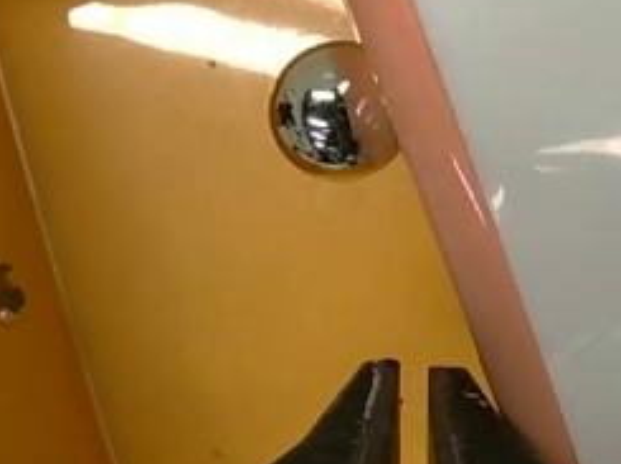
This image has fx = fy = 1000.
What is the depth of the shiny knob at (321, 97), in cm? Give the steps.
True size: about 2.0 cm
Opposite edges: (306, 51), (347, 171)
Apparent size = sqrt((347 - 306)^2 + (171 - 51)^2) = 127 px
Distance = focal length * true size / apparent size = 1000 * 2.0 / 127 = 15.7 cm
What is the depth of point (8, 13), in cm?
27.8
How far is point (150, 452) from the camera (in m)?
0.271
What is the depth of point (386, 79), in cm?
11.9
